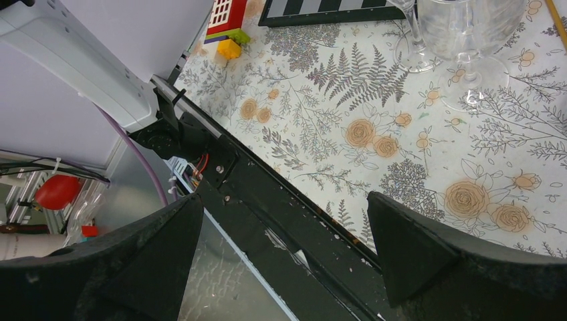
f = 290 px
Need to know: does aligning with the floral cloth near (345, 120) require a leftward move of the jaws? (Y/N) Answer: N
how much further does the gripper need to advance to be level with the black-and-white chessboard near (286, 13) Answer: 0.425m
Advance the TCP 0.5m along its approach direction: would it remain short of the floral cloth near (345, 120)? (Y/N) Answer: N
